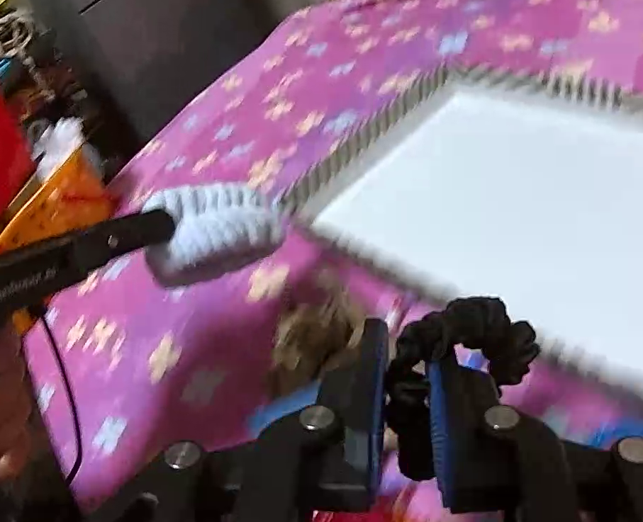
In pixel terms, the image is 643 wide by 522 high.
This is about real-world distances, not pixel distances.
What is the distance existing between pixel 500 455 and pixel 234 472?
50 mm

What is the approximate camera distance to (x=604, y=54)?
35.0cm

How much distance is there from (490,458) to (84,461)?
1.251 feet

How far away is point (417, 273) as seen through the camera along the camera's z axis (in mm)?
285

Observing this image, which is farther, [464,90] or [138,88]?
[138,88]

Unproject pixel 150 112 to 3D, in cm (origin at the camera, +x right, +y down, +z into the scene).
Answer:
(-55.4, -44.5, 123.9)

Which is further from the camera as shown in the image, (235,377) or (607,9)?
(607,9)

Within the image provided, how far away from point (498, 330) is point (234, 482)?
7.9cm

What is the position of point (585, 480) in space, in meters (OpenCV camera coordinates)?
(0.045, 0.041, 0.060)

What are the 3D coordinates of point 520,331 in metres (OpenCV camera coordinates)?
(0.054, 0.020, 0.110)

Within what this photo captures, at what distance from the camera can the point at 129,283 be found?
46.3cm

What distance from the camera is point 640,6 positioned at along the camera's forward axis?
37.4 centimetres

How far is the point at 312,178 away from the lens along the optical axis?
1.135 feet

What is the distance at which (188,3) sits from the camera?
1.193 m

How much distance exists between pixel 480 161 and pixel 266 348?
22.2 cm

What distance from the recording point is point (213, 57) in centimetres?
132.5

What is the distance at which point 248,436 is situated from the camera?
10.61 inches

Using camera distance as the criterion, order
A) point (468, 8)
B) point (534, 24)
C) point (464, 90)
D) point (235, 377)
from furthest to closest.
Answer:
point (468, 8) → point (534, 24) → point (464, 90) → point (235, 377)

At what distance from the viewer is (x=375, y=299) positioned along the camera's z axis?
0.294 m

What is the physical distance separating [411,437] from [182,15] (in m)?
1.451

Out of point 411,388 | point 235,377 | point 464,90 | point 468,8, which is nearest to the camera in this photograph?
point 411,388

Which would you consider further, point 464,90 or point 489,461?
point 464,90

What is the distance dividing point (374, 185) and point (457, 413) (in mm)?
295
